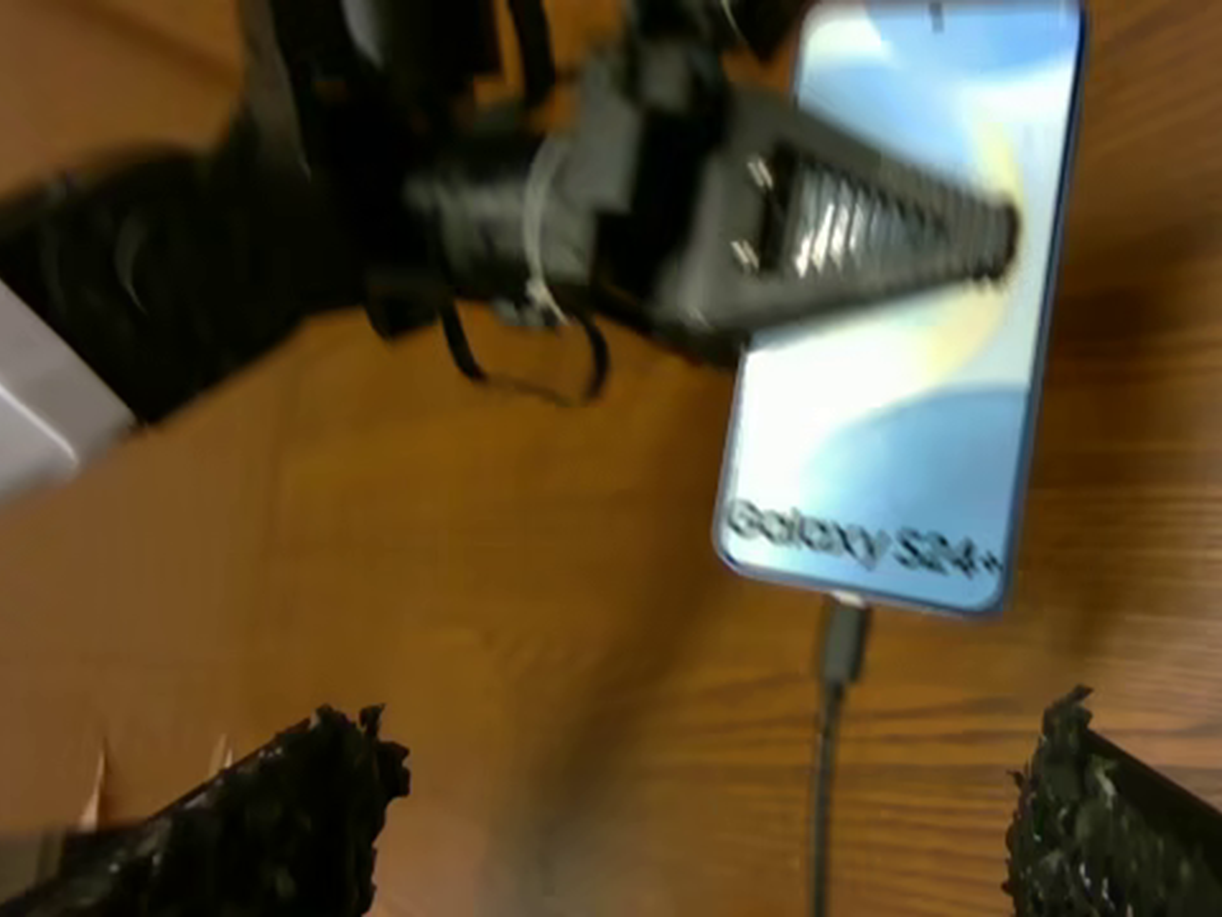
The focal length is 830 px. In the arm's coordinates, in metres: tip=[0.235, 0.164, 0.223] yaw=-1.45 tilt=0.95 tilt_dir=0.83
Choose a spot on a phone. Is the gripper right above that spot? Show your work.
Phone: pixel (884, 393)
Where the gripper would land: (1209, 697)
Offset right in the image ~ -0.033 m
Offset up in the image ~ 0.076 m
Image right, in the arm's axes = (cos(yaw), sin(yaw)) = (cos(-1.45), sin(-1.45)) = (0.121, -0.993)
Image up, in the arm's axes = (-sin(yaw), cos(yaw)) = (0.993, 0.121)
Move = offset right * image right + offset up * image up = -0.033 * (0.121, -0.993) + 0.076 * (0.993, 0.121) = (0.071, 0.042) m
New position = tip + move = (0.235, 0.164) + (0.071, 0.042) = (0.306, 0.206) m
Distance to move = sqrt(0.071**2 + 0.042**2) = 0.082 m
Lined up (within 0.02 m)? 0.082 >= 0.02, so no
